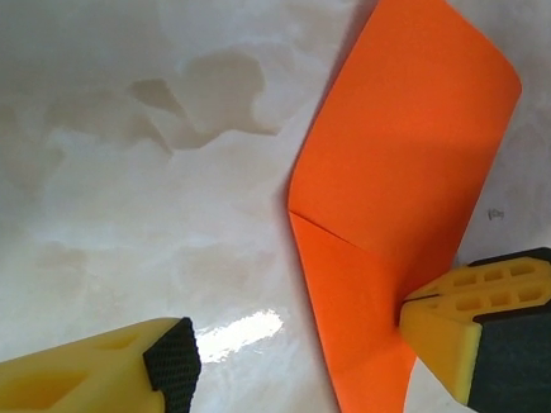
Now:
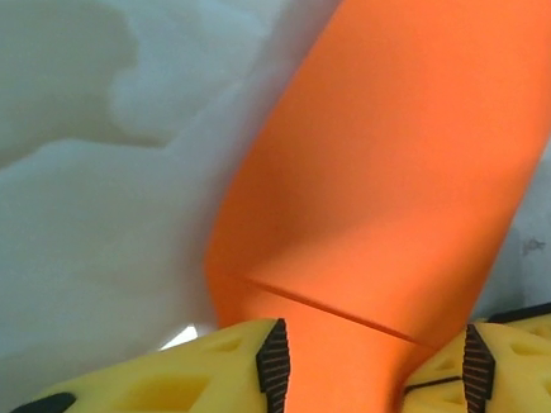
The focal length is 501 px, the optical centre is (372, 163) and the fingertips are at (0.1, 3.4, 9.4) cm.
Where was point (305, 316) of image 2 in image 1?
[343, 248]
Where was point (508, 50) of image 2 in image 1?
[467, 77]
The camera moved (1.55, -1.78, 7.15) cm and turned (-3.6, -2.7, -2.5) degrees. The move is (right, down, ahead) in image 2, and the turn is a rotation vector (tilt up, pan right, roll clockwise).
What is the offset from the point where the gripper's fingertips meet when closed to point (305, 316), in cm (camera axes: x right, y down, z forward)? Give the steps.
Match in image 1: (343, 248)
Lens distortion: small
Without the rotation = (343, 248) rotated by (3.6, 2.7, 2.5) degrees = (364, 215)
Disparity in y = 215 - 316 = -101 px
Pixels from centre = 215 - 163 = 52 px
Depth = (focal length * move down - pixels from centre * move ahead) / disparity = (501 * (-1.78) - 52 * 7.15) / (-101) = (-891.78 - 371.8) / (-101) = -1263.58 / (-101) = 12.5 cm
Right of the camera = (x - centre x) * depth / focal length = (305 - 372) * 12.5 / 501 = -1.7 cm
Down from the camera = (y - centre y) * depth / focal length = (316 - 163) * 12.5 / 501 = 3.8 cm
From the fingertips = (right, down, depth) - fingertips = (-1.7, 3.8, 12.5) - (0.1, 3.4, 9.4) = (-1.8, 0.4, 3.1) cm
Between the fingers? no
